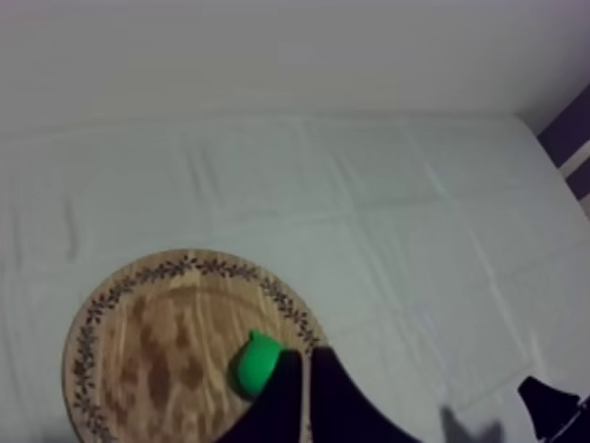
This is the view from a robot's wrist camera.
[INFO] depth reading for the spot at pixel 12,150: 55.0 centimetres
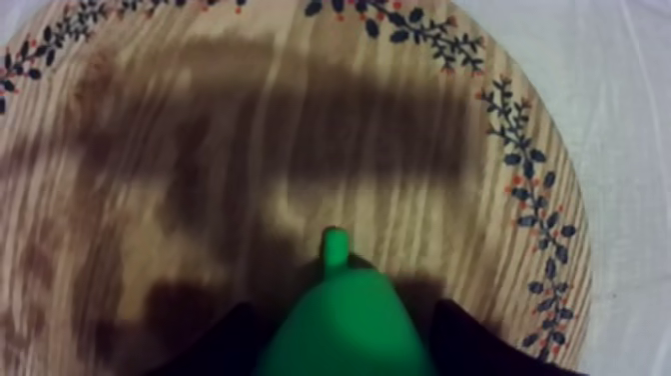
[INFO] depth reading for the wooden board seen at 200,120: 13.9 centimetres
